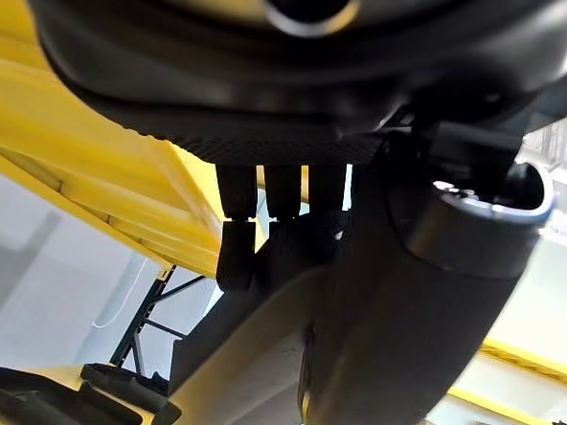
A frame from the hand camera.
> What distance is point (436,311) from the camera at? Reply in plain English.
The z-distance from the camera to point (436,311) is 6.4 cm.
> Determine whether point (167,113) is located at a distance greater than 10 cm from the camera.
No
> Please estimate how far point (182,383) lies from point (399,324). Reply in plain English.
The distance from point (182,383) to point (399,324) is 10.9 cm.
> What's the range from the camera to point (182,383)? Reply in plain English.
The estimated depth of point (182,383) from the camera is 13.0 cm.
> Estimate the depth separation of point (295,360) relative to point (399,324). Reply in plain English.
The extra depth of point (295,360) over point (399,324) is 3.9 cm.
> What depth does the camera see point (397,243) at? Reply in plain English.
From the look of it, point (397,243) is 6.0 cm from the camera.
